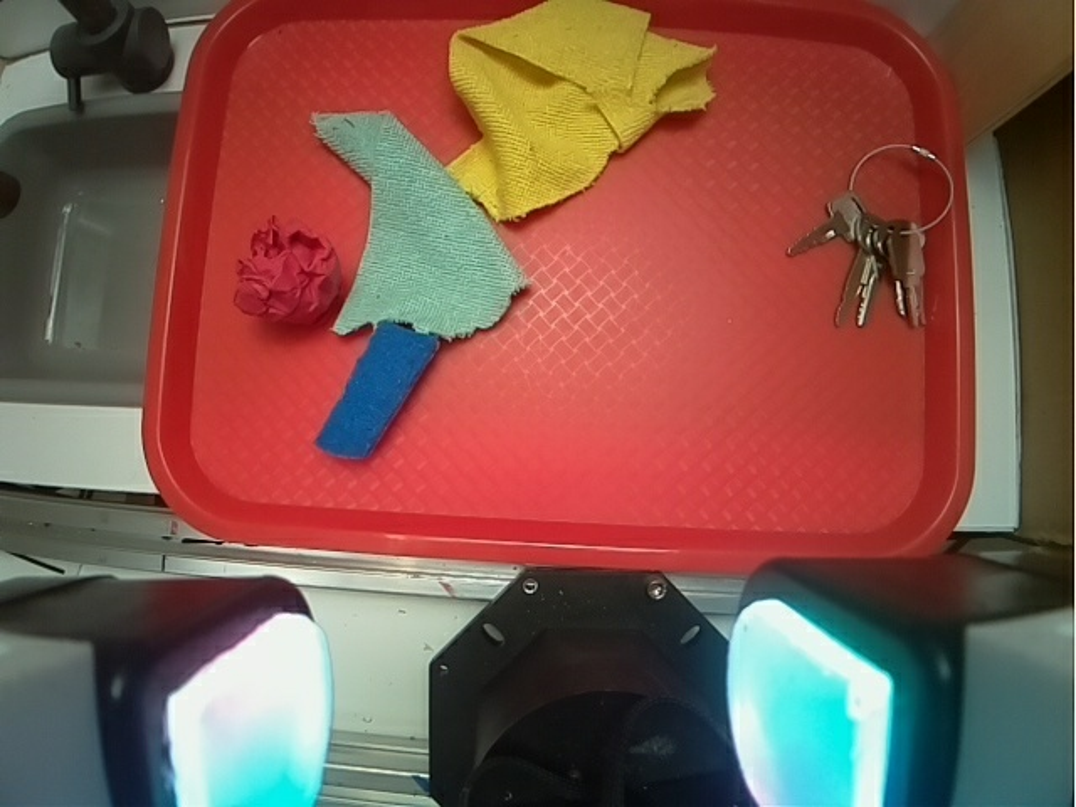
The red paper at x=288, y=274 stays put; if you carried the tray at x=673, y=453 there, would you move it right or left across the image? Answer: left
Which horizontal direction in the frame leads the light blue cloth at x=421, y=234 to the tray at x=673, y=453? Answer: right
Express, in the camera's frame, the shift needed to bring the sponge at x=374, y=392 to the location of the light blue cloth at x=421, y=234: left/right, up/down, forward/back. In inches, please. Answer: 0.8 inches to the right, then 3.2 inches up, then 0.7 inches forward
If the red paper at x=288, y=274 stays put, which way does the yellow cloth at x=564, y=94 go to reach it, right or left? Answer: left
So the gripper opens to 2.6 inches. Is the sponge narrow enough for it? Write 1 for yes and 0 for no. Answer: 1
